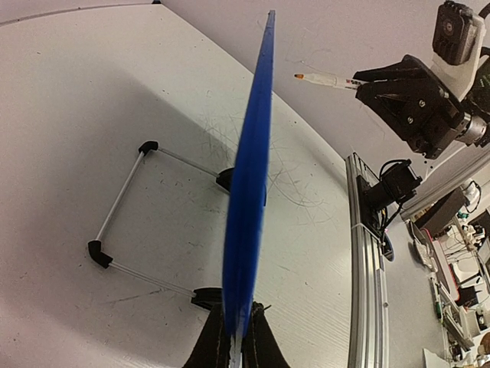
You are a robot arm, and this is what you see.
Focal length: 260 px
**Question:** Relative to my gripper, is the marker near (329,80) on the left or the right?
**Answer:** right

**Question:** To aim at the marker near (329,80), must I shift up or down in what my camera sees?
**Answer:** up

**Question:** Work out how far the marker near (329,80) is from the camera's viewpoint. In centimeters, please. Digits only.
**Answer:** 19.4

